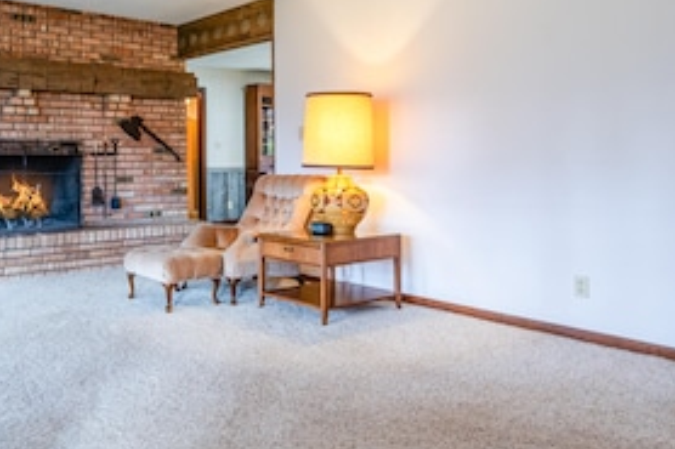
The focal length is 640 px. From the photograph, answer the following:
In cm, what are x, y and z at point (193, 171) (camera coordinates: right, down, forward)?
(-185, -68, 778)

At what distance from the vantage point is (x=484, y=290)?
4132mm

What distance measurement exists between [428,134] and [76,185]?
10.4 feet

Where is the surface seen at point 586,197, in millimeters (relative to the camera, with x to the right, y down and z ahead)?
(1261, -168, 3695)

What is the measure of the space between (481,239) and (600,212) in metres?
0.70

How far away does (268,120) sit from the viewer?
8546 mm

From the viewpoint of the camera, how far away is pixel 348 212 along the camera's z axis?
4.18m

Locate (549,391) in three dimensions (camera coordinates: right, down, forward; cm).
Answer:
(83, 67, 293)

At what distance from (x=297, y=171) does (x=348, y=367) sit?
248 centimetres

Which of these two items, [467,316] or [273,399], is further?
[467,316]

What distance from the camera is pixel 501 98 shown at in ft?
13.0

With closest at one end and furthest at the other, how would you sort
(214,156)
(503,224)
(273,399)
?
(273,399), (503,224), (214,156)

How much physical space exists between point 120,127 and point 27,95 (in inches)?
37.1

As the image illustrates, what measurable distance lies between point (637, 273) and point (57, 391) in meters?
2.83

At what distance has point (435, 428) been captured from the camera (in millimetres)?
2469

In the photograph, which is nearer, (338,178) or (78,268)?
(338,178)

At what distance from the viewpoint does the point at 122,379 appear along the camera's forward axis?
9.08ft

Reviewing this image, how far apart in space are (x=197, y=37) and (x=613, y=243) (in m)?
4.09

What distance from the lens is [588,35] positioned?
11.8 ft

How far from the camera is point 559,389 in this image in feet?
9.72

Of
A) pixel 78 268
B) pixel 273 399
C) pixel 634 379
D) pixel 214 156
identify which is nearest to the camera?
pixel 273 399

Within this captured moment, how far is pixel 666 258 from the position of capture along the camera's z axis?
346cm
